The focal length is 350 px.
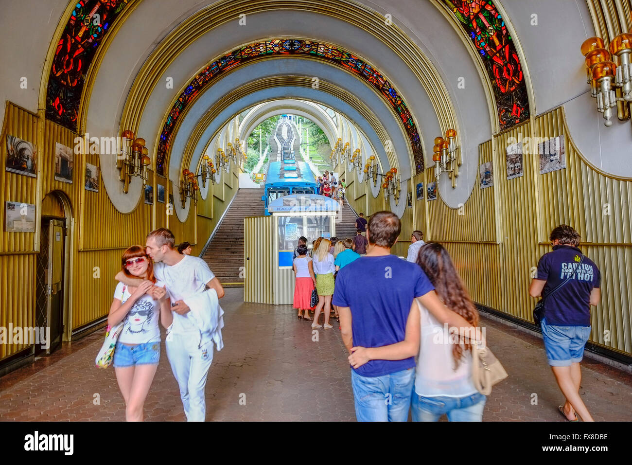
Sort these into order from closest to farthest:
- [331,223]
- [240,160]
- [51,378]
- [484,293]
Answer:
[51,378] → [484,293] → [331,223] → [240,160]

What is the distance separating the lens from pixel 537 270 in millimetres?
2850

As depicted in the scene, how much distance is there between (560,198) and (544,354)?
7.53 ft

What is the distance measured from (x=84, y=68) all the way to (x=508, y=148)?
25.0 ft

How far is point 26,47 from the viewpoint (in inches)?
183

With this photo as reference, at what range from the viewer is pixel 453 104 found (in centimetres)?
800

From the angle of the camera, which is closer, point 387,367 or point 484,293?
point 387,367

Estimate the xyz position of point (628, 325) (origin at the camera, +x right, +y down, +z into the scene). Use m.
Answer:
(3.77, 1.12, 4.18)

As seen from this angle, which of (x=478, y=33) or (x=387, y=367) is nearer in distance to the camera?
(x=387, y=367)

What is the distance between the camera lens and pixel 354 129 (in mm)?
19391

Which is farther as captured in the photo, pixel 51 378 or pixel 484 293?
pixel 484 293

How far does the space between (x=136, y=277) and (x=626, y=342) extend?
212 inches

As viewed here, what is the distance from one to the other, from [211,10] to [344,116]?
25.9ft

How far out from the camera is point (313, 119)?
83.0ft

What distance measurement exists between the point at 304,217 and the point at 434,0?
5.49 meters

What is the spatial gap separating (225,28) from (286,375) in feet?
27.8

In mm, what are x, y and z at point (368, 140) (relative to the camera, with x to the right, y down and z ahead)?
(2159, -3771, 14180)

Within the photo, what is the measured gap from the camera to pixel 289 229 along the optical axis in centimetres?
913

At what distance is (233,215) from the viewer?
20.9 meters

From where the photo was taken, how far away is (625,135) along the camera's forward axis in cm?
406

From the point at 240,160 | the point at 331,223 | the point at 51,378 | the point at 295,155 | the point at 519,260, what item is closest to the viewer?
the point at 51,378

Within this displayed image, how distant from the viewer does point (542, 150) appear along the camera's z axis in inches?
218

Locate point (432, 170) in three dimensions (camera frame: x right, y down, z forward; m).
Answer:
(3.17, -1.68, 9.44)
